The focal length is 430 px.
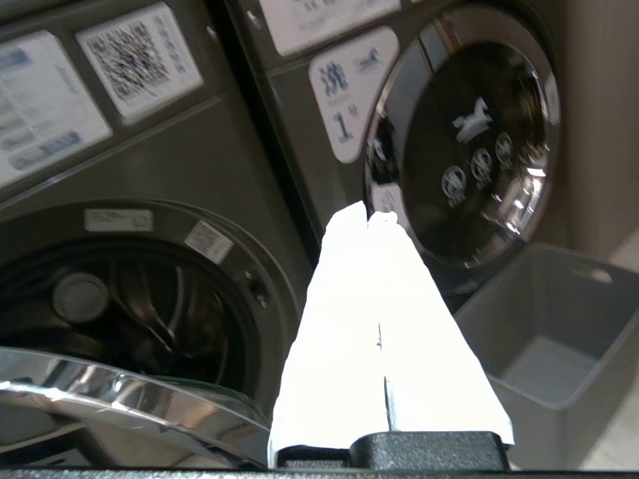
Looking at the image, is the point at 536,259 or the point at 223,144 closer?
the point at 223,144

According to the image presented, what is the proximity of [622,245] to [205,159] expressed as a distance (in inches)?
49.85

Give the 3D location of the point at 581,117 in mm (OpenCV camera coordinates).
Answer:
(598, -280, 981)

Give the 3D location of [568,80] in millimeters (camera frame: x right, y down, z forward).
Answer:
(533, -340, 919)

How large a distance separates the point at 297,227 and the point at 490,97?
42.2cm

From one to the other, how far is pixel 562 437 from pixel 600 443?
0.767 ft

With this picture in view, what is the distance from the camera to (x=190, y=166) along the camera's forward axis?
0.52 m

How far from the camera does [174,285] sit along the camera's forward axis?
60.7 cm

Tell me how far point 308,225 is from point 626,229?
41.22 inches

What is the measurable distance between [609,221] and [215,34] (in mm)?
1120

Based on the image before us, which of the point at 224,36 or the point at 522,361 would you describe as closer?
the point at 224,36

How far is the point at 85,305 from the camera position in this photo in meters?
0.55

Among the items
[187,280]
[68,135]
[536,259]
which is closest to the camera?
[68,135]

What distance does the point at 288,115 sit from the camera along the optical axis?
579 mm

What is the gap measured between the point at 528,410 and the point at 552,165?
524 millimetres

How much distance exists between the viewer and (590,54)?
2.965 feet

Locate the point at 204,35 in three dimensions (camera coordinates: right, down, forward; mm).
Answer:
(-131, -231, 493)

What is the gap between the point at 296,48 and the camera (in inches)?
21.07

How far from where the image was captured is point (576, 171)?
105.7 cm

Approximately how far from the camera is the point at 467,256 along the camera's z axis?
2.764ft

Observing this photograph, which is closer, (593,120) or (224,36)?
(224,36)

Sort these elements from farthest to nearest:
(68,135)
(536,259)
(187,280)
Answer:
1. (536,259)
2. (187,280)
3. (68,135)

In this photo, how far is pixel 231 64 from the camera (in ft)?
1.78
